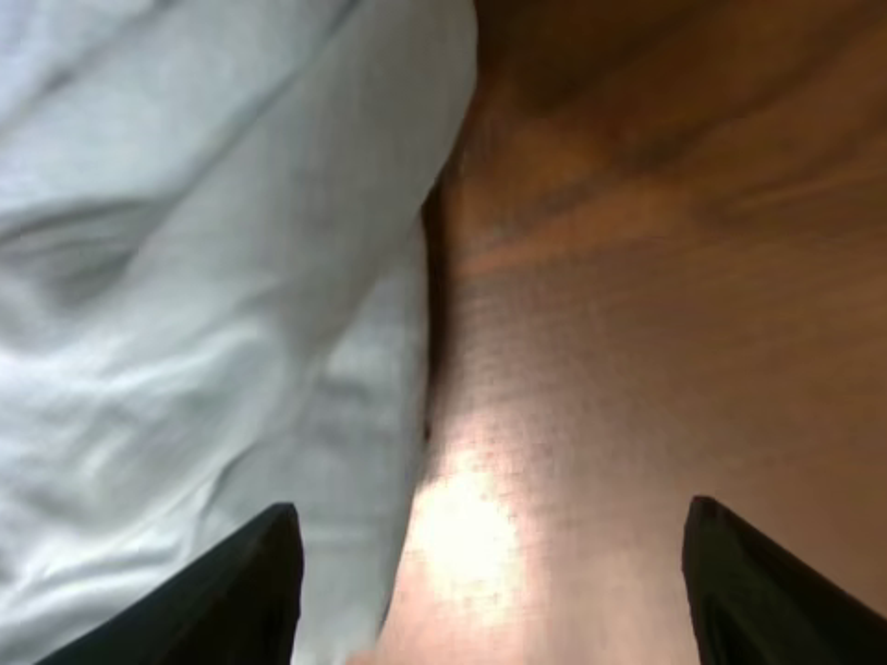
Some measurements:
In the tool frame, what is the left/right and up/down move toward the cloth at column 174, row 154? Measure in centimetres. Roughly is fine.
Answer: 8 left, 5 up
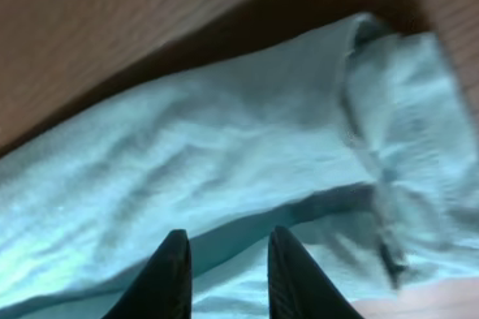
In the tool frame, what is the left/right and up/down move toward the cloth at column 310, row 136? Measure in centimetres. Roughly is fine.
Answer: 3 right, 0 up
